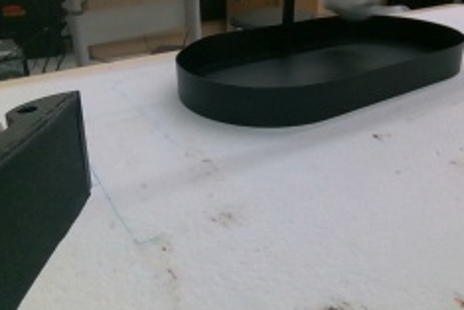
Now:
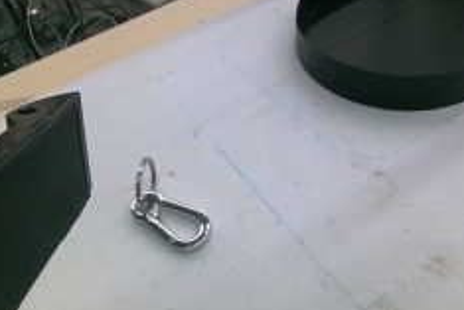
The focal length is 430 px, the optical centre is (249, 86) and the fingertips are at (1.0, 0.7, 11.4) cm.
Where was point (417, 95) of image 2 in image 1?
[259, 109]
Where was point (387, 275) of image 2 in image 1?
[175, 222]
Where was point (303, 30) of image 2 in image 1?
[186, 68]
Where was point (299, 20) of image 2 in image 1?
[182, 61]
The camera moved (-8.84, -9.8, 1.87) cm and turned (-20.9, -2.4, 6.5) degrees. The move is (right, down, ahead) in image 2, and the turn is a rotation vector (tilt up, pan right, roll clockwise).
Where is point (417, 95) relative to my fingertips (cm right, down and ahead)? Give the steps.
Match in image 1: (259, 109)
Lens distortion: small
Without the rotation = (259, 109) rotated by (20.9, 2.4, -6.5) degrees = (272, -55)
Parallax in y = -55 - 95 = -150 px
Pixels from centre = -55 - 86 = -141 px
Depth = (focal length × move down - pixels from centre × move ahead) / parallax = (430 × (-9.8) - (-141) × 1.87) / (-150) = (-4214 - (-263.67)) / (-150) = -3950.33 / (-150) = 26.3 cm
Right of the camera = (x - centre x) × depth / focal length = (417 - 249) × 26.3 / 430 = 10.3 cm
Down from the camera = (y - centre y) × depth / focal length = (95 - 86) × 26.3 / 430 = 0.6 cm
From the fingertips = (right, down, depth) - fingertips = (10.3, 0.6, 26.3) - (1.0, 0.7, 11.4) = (9.3, -0.1, 14.9) cm
Would closing now pinch that exact spot? no
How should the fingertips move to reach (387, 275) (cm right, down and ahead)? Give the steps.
Match in image 1: (175, 222)
Lens distortion: small
Without the rotation = (175, 222) rotated by (20.9, 2.4, -6.5) degrees = (203, 67)
Parallax in y = 67 - 275 = -208 px
Pixels from centre = 67 - 86 = -19 px
Depth = (focal length × move down - pixels from centre × move ahead) / parallax = (430 × (-9.8) - (-19) × 1.87) / (-208) = (-4214 - (-35.53)) / (-208) = -4178.47 / (-208) = 20.1 cm
Right of the camera = (x - centre x) × depth / focal length = (387 - 249) × 20.1 / 430 = 6.5 cm
Down from the camera = (y - centre y) × depth / focal length = (275 - 86) × 20.1 / 430 = 8.8 cm
From the fingertips = (right, down, depth) - fingertips = (6.5, 8.8, 20.1) - (1.0, 0.7, 11.4) = (5.5, 8.1, 8.7) cm
Would closing now pinch that exact spot? no
